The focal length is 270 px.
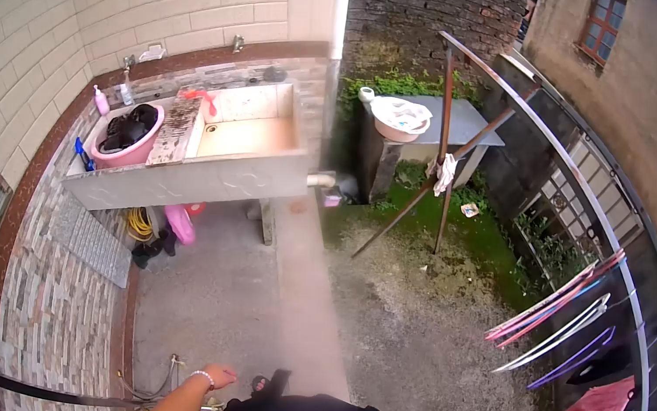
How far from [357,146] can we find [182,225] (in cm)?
146.4

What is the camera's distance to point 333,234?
172.9 cm

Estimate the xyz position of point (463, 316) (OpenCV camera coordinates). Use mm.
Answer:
(933, 768, 1594)

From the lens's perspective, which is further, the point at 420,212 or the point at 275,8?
the point at 420,212

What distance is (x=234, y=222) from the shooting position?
161.5 centimetres

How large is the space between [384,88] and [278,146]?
2.686 ft

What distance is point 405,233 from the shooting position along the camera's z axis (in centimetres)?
188.8

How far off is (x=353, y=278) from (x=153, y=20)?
1.799 metres

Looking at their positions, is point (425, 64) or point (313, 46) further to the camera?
point (425, 64)

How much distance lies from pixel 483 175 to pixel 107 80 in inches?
111.39

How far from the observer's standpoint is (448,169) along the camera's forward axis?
107.3cm

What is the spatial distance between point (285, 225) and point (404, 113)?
38.31 inches

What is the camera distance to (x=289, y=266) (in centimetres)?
152.4

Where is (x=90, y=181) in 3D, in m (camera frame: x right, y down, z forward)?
(-0.973, -0.091, 0.786)

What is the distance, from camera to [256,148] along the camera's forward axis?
146.1cm

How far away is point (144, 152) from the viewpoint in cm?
85.6

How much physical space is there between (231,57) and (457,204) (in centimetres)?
196.8

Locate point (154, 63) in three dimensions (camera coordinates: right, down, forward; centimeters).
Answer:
(-85.8, -70.1, 99.7)

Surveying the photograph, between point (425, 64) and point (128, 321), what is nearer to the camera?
point (128, 321)

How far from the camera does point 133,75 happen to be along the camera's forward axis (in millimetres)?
1002

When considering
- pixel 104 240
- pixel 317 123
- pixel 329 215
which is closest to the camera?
pixel 104 240

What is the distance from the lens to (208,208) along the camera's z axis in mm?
1588

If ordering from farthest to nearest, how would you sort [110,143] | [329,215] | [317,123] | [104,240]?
[329,215], [317,123], [104,240], [110,143]
